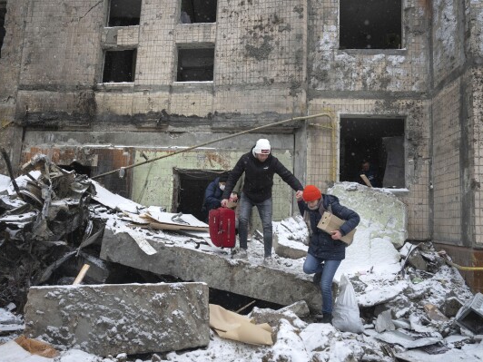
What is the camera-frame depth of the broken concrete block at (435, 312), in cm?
485.5
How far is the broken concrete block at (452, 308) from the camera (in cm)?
501.2
